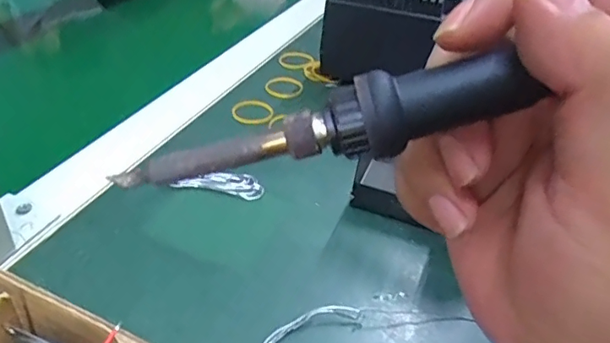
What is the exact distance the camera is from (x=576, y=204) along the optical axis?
4.82 inches

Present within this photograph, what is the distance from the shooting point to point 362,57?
442 mm

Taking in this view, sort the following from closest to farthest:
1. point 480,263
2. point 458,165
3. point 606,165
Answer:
point 606,165 → point 458,165 → point 480,263

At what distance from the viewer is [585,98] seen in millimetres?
115

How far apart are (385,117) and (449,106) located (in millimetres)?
18

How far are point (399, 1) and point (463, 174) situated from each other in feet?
0.894

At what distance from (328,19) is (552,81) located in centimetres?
32.6

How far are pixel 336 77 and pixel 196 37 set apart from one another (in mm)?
1581

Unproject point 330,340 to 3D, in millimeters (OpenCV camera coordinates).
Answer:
(13, 85, 264)

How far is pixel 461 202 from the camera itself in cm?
15.8

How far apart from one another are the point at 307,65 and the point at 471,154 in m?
0.335

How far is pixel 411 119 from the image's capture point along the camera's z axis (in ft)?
0.450

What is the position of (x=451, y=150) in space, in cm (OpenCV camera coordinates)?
(4.2, -0.6, 15.2)

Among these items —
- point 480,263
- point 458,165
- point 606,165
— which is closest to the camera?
point 606,165

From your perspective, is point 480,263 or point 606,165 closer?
point 606,165

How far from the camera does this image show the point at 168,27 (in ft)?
5.797

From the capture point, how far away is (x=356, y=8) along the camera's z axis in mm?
410

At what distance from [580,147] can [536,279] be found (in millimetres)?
37

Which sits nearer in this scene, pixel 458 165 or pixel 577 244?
pixel 577 244

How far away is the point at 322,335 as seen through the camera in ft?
0.867

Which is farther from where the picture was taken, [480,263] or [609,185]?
[480,263]

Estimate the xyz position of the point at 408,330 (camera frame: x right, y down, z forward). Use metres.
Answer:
(0.051, 0.079, 0.260)

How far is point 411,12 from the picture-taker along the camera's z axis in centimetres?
39.3
